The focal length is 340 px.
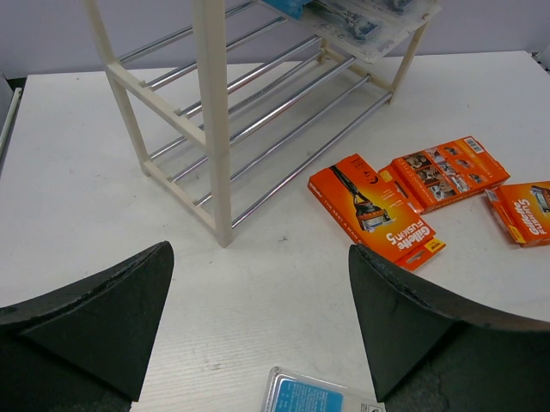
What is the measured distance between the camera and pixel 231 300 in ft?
1.398

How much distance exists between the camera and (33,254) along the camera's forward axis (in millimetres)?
436

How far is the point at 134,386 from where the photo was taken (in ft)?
0.353

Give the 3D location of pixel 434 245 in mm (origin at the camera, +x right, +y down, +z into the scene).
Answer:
(225, 50, 469)

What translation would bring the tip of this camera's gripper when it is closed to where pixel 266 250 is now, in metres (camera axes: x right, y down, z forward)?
(-0.004, 0.039, 0.319)

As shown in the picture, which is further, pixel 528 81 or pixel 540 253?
pixel 528 81

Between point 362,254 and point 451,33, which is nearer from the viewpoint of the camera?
point 362,254

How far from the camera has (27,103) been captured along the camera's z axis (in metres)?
0.582

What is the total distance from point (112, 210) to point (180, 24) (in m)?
0.360

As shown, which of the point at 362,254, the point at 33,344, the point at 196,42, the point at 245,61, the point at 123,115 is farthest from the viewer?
the point at 245,61

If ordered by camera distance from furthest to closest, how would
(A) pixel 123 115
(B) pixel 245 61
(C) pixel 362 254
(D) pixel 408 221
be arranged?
1. (B) pixel 245 61
2. (D) pixel 408 221
3. (A) pixel 123 115
4. (C) pixel 362 254

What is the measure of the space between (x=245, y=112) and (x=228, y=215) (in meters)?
0.275

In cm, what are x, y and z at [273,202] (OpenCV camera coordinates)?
(0.1, -1.0, 51.2)

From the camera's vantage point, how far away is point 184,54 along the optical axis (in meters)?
0.661

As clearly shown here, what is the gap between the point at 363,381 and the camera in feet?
1.272

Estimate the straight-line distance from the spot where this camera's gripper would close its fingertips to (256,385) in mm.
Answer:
291

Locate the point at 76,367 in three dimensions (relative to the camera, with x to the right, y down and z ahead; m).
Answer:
(-0.045, 0.036, 0.076)

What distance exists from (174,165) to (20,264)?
9.63 inches

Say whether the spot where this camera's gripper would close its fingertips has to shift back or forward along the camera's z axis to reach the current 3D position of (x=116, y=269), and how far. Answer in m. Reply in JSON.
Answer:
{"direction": "back", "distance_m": 0.044}

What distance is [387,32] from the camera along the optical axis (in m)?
0.435

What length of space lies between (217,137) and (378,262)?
206 millimetres

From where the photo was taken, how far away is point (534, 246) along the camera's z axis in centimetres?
50.6

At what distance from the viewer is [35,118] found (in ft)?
1.859

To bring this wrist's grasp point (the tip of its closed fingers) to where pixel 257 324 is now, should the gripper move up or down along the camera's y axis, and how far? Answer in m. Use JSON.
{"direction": "down", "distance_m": 0.123}

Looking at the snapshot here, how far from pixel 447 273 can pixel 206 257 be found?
1.098ft

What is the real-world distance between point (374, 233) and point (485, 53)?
24.66 inches

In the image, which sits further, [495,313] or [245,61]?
[245,61]
